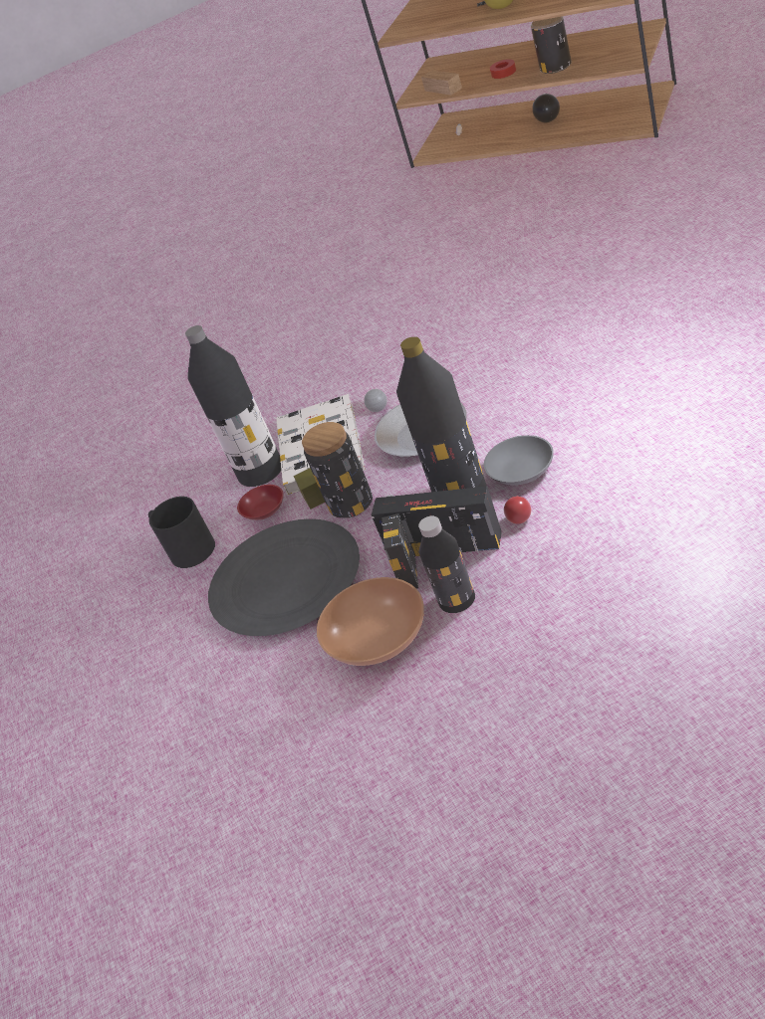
### Could you tell me how far apart the bowl seen at <519, 460> and the point at <221, 607> really are? Reply in plain English.
Roughly 0.54 m in a straight line.

### How far does the camera sit from the point at <353, 528>? Reply in plain English.
The depth is 1.88 m.

### How much distance separates the camera from the bowl seen at <519, 460>? Reply in plain English.
Looks like 1.88 m.

### Report the depth value at the ball seen at <376, 400>. Reply in plain English.
Looks like 2.08 m.

### What is the true 3D distance from the point at <548, 304> to the point at <651, 784>? Reply in plain English.
Around 1.11 m, point to point.

### Is the point at <651, 784> at a shallower depth than the bottle seen at <445, 567>?
Yes.

